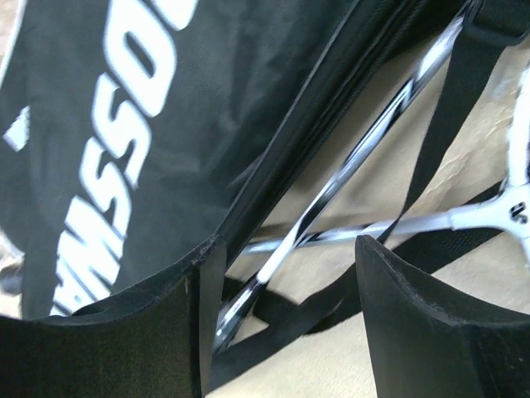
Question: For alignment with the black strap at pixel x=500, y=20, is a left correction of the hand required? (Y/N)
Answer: N

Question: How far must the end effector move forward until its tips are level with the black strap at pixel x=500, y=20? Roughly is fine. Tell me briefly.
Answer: 38 millimeters.

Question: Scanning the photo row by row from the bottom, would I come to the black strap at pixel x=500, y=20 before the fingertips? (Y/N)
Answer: N.

